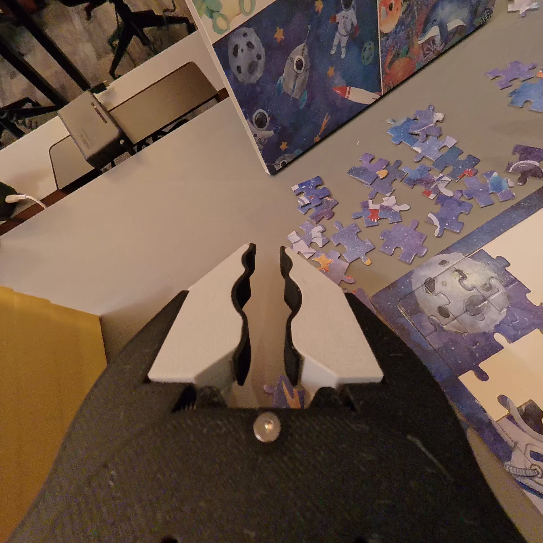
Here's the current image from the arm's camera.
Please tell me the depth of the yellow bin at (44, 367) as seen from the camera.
~15.7cm.
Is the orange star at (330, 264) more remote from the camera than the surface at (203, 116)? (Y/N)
N.
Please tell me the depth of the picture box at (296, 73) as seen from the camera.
~20.0cm.
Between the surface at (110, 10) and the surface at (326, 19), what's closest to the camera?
The surface at (326, 19).
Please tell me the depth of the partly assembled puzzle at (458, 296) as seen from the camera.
~17.6cm.
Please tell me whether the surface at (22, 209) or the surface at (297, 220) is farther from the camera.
The surface at (22, 209).
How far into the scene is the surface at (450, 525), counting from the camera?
~3.8cm.
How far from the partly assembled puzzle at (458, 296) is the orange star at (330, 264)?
~9.9cm.
